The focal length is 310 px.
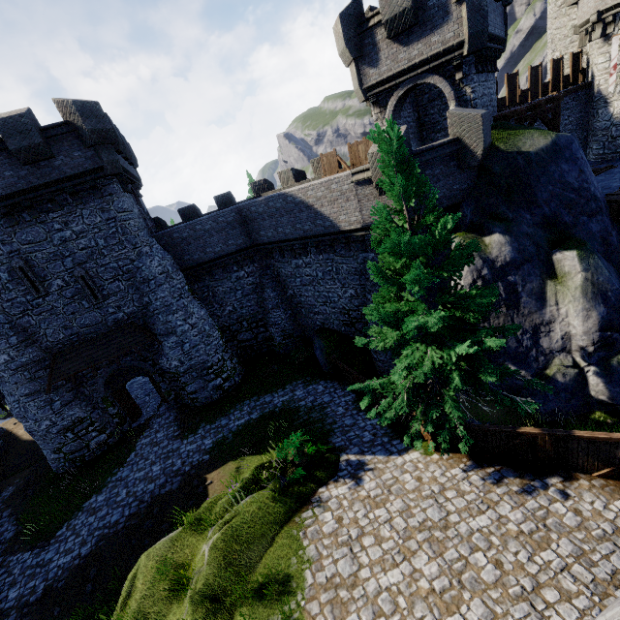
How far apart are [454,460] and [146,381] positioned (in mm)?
23773

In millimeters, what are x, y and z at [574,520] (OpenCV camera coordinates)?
(6807, 5414, 7965)

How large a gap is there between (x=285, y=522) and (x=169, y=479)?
350 inches

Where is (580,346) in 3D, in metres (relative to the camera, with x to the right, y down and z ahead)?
(10.46, 1.40, 11.98)

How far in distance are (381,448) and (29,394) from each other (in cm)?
1856

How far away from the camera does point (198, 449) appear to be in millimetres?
16484

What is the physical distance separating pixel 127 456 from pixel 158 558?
10.8 meters

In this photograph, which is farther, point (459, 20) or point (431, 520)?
point (459, 20)

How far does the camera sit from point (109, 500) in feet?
49.6

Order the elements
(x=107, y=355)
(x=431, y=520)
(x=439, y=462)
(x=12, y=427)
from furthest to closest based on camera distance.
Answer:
1. (x=12, y=427)
2. (x=107, y=355)
3. (x=439, y=462)
4. (x=431, y=520)

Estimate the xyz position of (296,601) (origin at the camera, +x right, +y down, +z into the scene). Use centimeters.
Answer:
(-31, 692, 737)

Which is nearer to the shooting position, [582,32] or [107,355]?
[107,355]

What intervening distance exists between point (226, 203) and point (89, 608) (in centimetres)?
2219

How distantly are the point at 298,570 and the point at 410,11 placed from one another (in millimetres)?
20193

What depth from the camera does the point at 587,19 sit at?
19344mm

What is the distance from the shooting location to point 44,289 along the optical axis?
1630 centimetres

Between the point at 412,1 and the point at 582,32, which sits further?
the point at 582,32

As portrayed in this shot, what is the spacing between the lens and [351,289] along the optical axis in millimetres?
18094

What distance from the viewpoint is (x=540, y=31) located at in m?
75.4

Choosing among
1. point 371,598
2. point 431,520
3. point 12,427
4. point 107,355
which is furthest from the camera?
point 12,427

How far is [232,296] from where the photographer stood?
2202 cm

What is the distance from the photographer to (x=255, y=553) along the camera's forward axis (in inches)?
335

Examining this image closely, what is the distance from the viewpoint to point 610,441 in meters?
8.29
